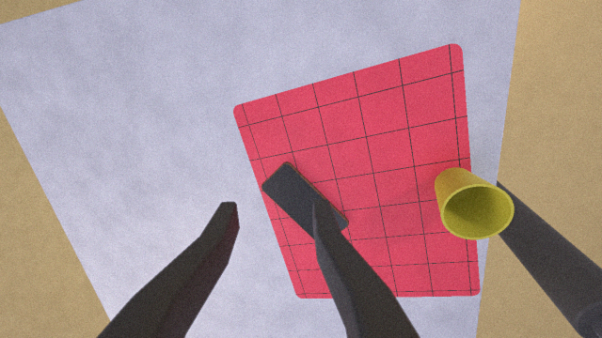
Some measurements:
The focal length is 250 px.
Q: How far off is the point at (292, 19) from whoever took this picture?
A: Depth: 34.1 centimeters.
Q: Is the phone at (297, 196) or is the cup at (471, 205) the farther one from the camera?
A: The phone lies farther out.
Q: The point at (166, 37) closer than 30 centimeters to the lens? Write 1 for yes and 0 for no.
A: 0
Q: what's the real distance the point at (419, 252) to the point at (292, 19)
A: Somewhere around 40.3 centimeters.
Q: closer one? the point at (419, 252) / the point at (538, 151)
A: Looks like the point at (419, 252).
